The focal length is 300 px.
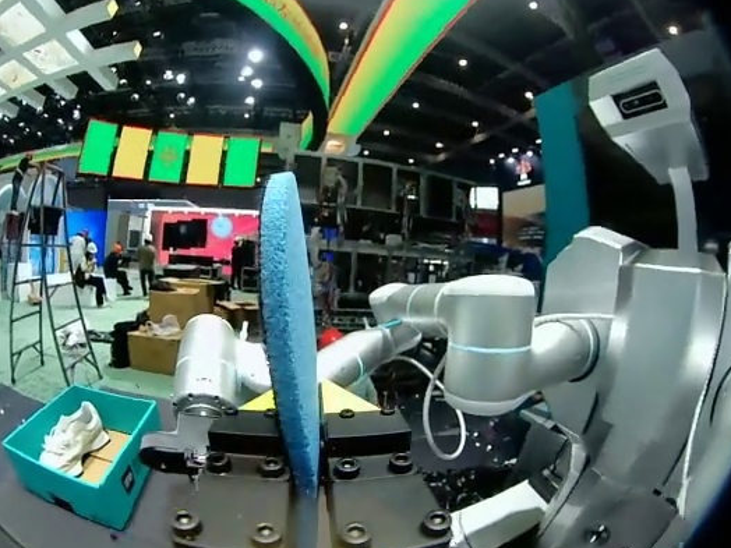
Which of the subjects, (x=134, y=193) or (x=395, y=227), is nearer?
(x=395, y=227)

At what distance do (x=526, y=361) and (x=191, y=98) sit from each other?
7563 mm

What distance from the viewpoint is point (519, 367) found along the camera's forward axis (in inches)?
12.71

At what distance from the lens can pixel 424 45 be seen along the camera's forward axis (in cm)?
356.3

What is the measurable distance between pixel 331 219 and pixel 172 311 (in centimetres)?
191.4

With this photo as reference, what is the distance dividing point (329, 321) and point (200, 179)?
5.706 metres

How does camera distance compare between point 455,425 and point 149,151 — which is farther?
point 149,151

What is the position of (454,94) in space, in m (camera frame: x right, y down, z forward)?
(2.079, -3.890, 5.420)

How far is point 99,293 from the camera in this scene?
3625 millimetres

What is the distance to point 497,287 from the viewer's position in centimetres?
33.0

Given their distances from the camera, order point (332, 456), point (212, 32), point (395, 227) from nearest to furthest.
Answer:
1. point (332, 456)
2. point (395, 227)
3. point (212, 32)

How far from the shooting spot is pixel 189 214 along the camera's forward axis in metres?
5.800

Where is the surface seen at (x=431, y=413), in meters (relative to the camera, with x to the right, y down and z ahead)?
(0.611, 1.206, 2.342)

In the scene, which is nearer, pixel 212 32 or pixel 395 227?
pixel 395 227

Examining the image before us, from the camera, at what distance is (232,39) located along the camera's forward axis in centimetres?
352.9

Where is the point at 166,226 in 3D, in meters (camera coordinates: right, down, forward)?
(-4.401, -1.084, 5.469)

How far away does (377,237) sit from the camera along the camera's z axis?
2.623 meters

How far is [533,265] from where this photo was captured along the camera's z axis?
552.7 cm

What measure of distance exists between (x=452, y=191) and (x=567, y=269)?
236.8cm

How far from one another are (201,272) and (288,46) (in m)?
3.918

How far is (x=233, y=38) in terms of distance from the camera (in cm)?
350.2

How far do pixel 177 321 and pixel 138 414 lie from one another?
2451 mm

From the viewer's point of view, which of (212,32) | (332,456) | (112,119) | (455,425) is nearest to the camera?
(332,456)
